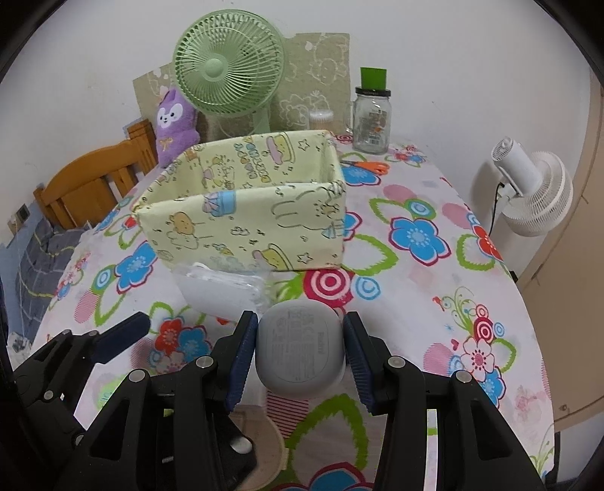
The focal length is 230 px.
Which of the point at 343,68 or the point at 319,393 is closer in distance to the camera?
the point at 319,393

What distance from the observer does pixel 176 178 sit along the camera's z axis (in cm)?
24.5

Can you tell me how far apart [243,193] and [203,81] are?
297 millimetres

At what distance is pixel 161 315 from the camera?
0.688 ft

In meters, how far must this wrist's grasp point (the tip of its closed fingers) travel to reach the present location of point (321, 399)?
0.07

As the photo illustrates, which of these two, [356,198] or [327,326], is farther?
[356,198]

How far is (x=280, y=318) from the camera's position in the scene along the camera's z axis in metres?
0.11

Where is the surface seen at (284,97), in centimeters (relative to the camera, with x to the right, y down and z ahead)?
(-4.0, -40.2, 47.9)

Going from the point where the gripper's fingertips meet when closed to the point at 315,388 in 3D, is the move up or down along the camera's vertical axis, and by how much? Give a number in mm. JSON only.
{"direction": "down", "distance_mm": 22}

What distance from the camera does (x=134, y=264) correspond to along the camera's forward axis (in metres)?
0.27

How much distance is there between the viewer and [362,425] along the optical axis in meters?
0.13

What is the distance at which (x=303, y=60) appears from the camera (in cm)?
40.4

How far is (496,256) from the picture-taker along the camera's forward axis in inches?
8.87

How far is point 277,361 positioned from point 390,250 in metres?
0.19

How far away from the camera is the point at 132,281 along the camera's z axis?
246 mm

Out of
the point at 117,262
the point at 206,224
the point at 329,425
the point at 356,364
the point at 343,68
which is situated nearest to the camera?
the point at 356,364

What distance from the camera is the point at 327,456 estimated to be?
0.12 metres

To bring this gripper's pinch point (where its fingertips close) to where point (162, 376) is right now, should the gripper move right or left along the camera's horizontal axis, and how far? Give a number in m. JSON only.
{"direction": "left", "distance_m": 0.054}

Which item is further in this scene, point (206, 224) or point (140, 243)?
point (140, 243)

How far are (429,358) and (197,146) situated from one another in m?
0.36

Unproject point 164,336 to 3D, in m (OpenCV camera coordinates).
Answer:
(-0.134, 0.077, 0.193)

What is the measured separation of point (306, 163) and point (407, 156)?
278 mm

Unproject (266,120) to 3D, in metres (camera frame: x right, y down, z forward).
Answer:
(-0.072, -0.294, 0.429)

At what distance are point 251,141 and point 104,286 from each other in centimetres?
29.1

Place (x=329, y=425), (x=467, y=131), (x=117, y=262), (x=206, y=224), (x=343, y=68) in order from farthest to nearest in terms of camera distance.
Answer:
(x=467, y=131) > (x=343, y=68) > (x=117, y=262) > (x=206, y=224) > (x=329, y=425)

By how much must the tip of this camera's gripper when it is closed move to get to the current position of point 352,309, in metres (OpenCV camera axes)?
(0.046, 0.009, 0.073)
